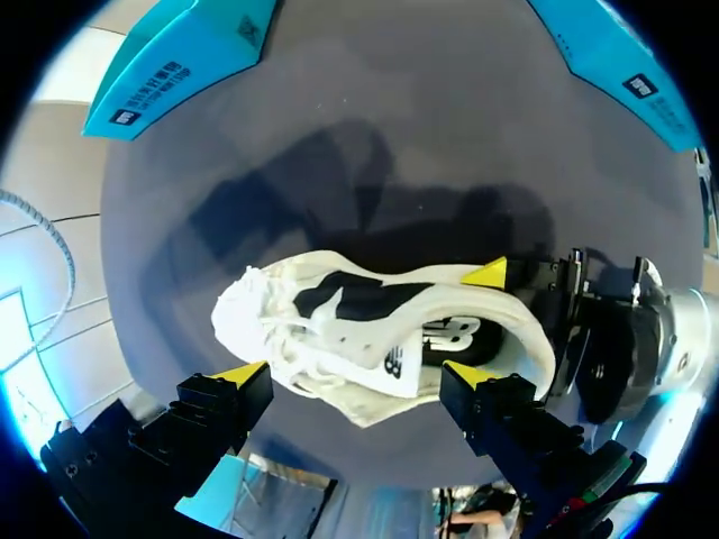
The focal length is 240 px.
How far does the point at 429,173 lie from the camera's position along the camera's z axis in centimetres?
19.1

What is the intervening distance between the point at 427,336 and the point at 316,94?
0.26m

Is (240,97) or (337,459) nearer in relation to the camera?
(240,97)

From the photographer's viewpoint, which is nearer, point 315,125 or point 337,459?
point 315,125

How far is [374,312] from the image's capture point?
0.457 ft

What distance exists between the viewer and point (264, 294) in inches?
6.77

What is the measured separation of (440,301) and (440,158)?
0.436 ft

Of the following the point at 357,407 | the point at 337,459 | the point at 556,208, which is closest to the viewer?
the point at 357,407

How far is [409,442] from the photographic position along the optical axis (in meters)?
0.25

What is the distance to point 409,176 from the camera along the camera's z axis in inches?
7.70

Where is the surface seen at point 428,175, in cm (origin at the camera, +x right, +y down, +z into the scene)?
(6.3, -8.8, 19.2)

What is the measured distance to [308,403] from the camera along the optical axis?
269 mm

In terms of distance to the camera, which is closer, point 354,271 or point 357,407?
point 357,407

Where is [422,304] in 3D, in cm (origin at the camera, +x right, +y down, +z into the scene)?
(3.8, 1.8, 13.5)

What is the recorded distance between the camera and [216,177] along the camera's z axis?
234 mm

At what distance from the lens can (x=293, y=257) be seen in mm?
221

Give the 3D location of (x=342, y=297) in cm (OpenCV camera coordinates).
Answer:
(-1.1, 1.5, 16.1)

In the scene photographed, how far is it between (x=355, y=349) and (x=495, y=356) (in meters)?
0.12

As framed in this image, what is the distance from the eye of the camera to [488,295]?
13.6 cm

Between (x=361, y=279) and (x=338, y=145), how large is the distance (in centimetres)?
12.9

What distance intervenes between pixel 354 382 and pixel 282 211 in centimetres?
17.3

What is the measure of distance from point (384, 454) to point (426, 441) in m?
0.07

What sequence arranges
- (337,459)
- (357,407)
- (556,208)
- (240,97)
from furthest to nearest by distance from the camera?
(337,459), (240,97), (556,208), (357,407)
